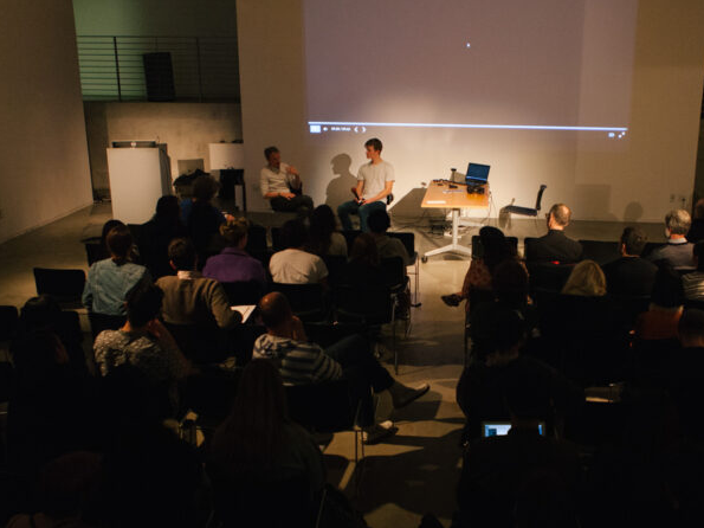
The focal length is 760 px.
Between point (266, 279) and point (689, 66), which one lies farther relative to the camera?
point (689, 66)

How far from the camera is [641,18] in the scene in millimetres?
10218

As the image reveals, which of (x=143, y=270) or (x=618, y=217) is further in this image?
(x=618, y=217)

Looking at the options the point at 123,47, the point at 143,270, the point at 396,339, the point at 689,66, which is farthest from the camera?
the point at 123,47

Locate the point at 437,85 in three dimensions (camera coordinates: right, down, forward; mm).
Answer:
(1245, -2570, 10937)

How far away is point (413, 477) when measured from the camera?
14.8 ft

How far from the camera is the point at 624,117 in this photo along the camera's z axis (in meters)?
10.6

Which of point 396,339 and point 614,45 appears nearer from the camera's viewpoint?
point 396,339

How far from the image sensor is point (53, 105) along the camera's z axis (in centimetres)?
1173

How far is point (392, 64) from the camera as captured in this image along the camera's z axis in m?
11.0

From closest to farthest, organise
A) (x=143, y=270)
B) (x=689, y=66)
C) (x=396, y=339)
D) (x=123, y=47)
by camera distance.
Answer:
(x=143, y=270) < (x=396, y=339) < (x=689, y=66) < (x=123, y=47)

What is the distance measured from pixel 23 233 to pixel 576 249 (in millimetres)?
7908

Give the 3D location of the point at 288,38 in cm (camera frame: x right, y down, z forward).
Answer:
(-89, -325, 1117)

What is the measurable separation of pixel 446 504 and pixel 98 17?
42.8 ft

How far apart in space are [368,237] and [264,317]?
184 cm

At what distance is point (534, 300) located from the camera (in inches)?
226

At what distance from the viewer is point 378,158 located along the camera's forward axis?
9781mm

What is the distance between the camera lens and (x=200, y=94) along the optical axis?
14255 mm

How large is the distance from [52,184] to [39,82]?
4.80ft

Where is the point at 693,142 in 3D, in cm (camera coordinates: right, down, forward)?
(492, -175, 1051)

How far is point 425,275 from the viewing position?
8.62 metres

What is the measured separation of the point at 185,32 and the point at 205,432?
11087 mm

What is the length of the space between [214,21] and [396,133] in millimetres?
5036
